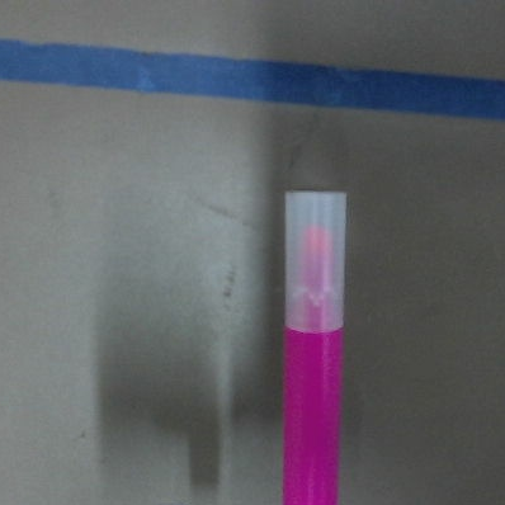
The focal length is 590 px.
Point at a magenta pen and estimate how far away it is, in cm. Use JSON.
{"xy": [315, 215], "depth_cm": 14.8}
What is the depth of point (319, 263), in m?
0.150
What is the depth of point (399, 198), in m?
0.150
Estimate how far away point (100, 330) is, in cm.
15.3
